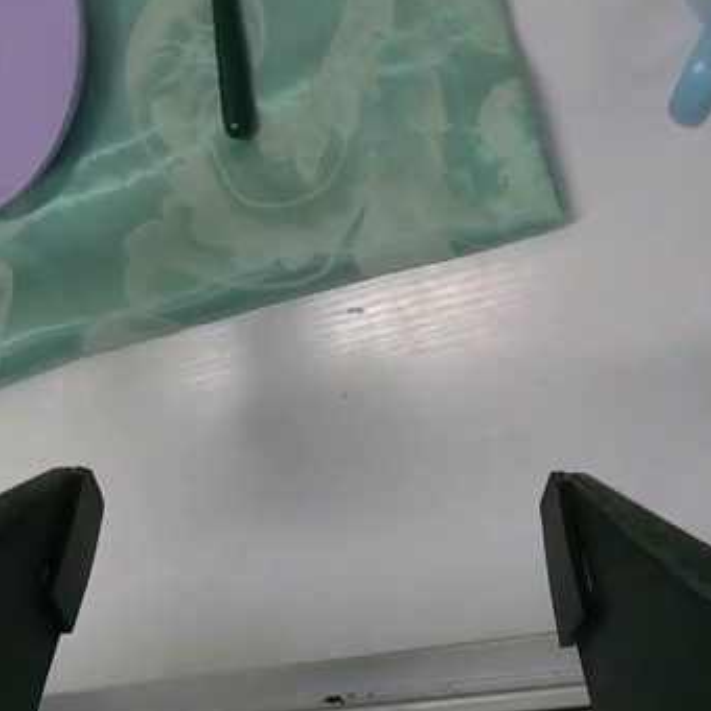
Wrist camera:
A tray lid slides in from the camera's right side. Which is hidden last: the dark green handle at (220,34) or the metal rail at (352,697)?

The dark green handle.

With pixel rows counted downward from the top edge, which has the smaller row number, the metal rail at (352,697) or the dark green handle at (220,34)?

The dark green handle.

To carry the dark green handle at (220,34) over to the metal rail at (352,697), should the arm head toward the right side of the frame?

Yes.

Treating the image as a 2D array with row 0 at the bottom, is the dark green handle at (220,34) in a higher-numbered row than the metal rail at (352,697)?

Yes.

